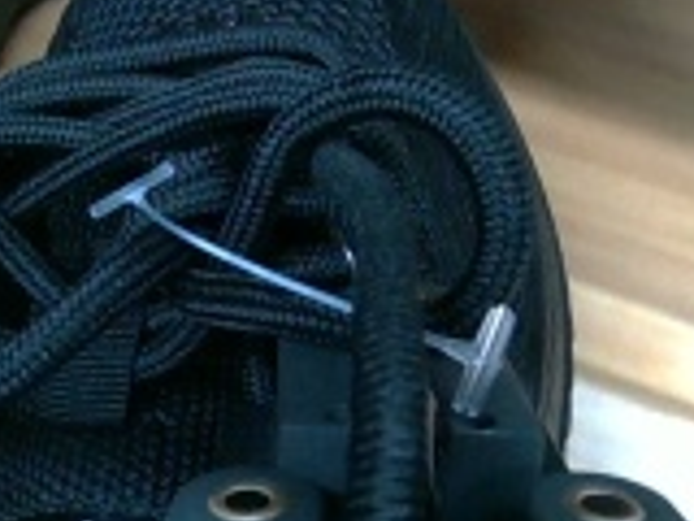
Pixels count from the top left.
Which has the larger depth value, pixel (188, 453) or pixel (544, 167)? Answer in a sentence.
Pixel (544, 167) is deeper.

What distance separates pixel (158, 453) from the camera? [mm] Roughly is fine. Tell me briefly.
128 mm, roughly.

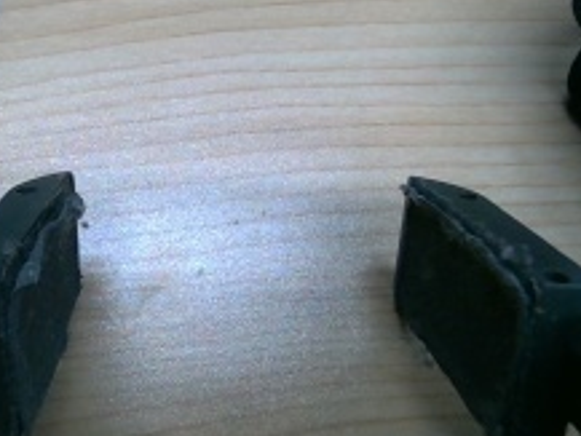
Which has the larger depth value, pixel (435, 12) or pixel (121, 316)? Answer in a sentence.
Pixel (435, 12) is deeper.

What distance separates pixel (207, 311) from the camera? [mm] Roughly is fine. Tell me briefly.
114 mm, roughly.

